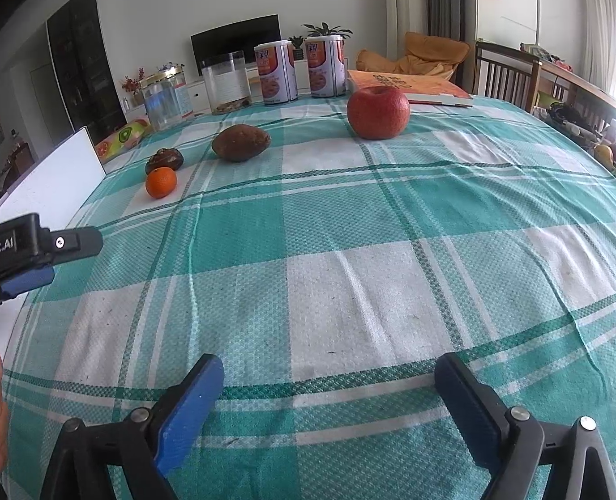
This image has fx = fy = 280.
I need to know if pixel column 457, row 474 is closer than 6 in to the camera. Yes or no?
Yes
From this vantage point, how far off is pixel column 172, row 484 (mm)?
75 mm
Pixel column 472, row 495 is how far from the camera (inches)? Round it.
2 in
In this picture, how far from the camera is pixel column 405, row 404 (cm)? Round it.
9 cm
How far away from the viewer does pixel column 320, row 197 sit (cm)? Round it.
21 cm
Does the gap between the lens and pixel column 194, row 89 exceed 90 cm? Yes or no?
Yes
